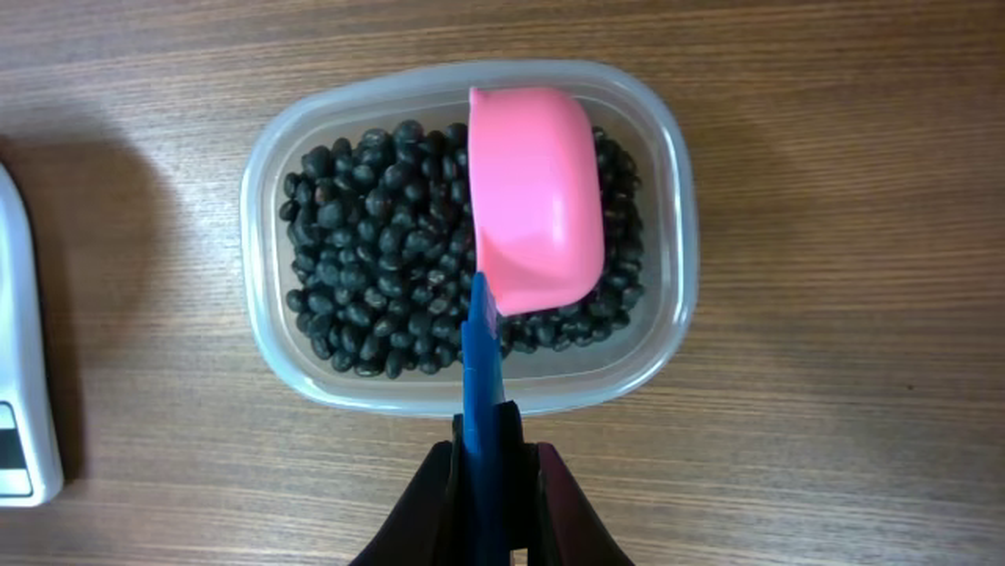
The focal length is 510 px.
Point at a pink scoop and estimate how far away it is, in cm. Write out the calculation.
Pixel: (536, 186)
Opposite edges: (526, 88), (545, 308)
Span in pixels = √((545 − 526)² + (308 − 88)²) = 221 px
Physical span ≈ 6.2 cm
Distance = focal length × physical span ÷ span in pixels = 510 × 6.2 ÷ 221 = 14.3 cm
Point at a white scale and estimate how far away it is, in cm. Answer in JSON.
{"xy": [29, 453], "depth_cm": 27.1}
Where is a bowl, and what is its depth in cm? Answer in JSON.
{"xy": [573, 378], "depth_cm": 17.8}
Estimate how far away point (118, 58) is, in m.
0.27
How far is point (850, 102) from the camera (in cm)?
22.0
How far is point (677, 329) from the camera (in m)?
0.17
